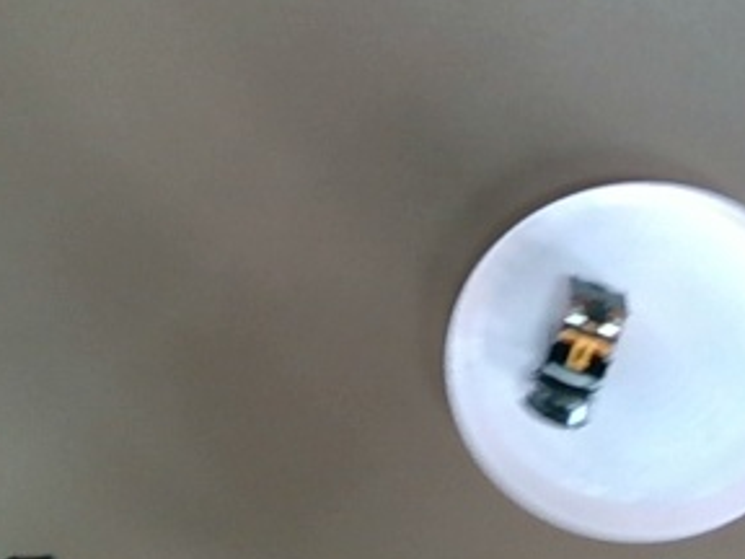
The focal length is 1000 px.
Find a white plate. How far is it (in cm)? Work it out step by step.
Pixel: (712, 402)
Edges: (641, 182), (641, 542)
Size in the image = 542 − 182 = 360 px
Actual size ≈ 18.8 cm
Depth = focal length × actual size / size in the image = 1000 × 18.8 / 360 = 52.2 cm
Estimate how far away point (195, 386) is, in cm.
54.7
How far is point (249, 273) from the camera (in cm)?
52.6
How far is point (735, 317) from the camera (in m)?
0.49
